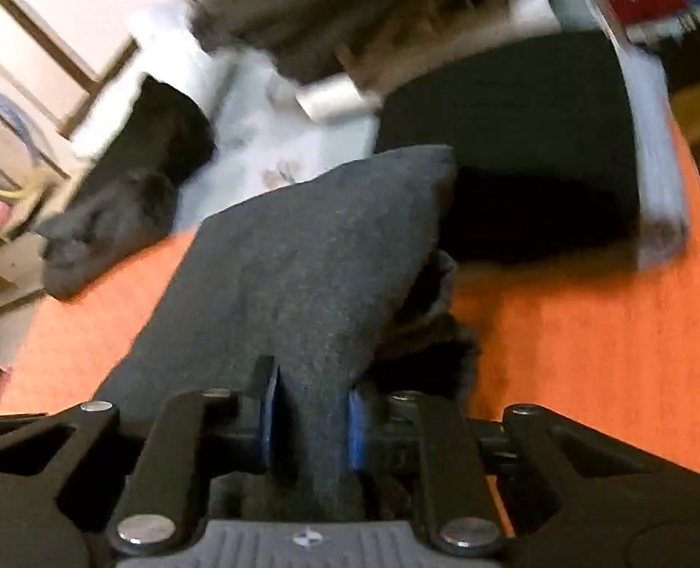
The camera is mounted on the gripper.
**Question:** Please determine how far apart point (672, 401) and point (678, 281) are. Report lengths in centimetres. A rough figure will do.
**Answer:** 7 centimetres or so.

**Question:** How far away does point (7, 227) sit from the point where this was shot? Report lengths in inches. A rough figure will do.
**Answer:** Its depth is about 113 inches.

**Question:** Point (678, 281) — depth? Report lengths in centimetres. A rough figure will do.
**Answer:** I'd estimate 25 centimetres.

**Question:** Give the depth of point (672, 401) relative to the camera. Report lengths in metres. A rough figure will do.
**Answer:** About 0.22 metres from the camera.

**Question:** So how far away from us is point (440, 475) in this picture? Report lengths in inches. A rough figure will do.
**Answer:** The depth is 3 inches.

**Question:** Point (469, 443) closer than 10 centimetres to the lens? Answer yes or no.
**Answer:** yes

